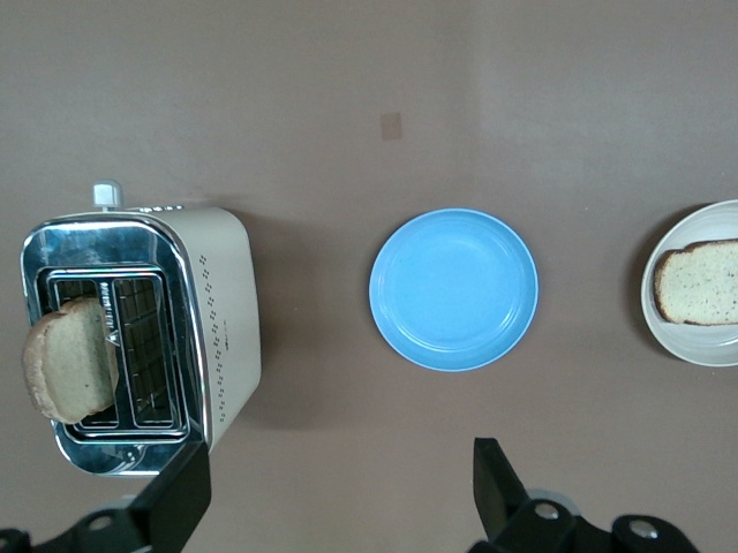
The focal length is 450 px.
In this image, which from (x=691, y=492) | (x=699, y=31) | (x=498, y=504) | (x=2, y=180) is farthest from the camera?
(x=691, y=492)

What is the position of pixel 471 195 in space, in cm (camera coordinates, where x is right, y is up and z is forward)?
(11.6, 10.2, 52.8)

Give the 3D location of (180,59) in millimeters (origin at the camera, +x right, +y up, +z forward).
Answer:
(-223, 257, 512)

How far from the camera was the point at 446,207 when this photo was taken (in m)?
0.53

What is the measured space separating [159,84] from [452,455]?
0.59 meters

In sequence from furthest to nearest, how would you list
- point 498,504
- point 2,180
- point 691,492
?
point 691,492 → point 2,180 → point 498,504

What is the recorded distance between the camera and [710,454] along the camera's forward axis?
57.9 centimetres

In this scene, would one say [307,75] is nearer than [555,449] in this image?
Yes

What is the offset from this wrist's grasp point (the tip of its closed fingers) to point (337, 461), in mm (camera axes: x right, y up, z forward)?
(-38, -183, 443)

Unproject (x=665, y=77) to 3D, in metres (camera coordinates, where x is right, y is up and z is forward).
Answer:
(0.325, 0.226, 0.492)

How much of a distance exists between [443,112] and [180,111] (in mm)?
308

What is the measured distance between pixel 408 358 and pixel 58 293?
36.8 centimetres

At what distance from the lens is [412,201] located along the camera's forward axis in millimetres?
533

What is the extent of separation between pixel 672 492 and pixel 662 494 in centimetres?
1.4

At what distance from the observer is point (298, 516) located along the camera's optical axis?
0.63 meters

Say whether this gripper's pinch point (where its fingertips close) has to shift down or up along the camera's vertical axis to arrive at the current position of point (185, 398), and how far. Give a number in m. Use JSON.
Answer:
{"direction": "down", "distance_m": 0.043}

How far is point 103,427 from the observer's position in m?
0.41

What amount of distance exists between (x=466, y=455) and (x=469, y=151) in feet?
1.29

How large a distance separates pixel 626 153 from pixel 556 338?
0.23 meters

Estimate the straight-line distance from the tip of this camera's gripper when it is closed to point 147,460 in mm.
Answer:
342

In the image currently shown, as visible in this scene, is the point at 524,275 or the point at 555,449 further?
the point at 555,449

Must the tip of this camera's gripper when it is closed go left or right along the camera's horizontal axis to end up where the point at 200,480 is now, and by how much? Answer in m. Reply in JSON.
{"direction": "left", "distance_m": 0.045}

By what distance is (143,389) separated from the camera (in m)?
0.42

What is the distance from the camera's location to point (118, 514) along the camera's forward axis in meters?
0.11

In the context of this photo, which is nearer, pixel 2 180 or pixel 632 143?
pixel 632 143

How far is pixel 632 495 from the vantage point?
0.60 metres

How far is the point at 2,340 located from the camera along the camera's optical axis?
59.7cm
